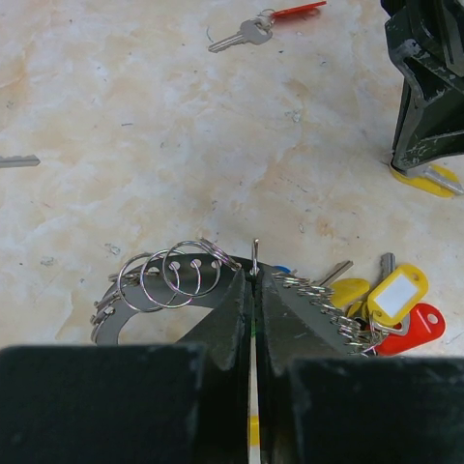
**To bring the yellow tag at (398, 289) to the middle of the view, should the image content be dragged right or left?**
Left.

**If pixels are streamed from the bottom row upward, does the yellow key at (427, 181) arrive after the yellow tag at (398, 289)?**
Yes.

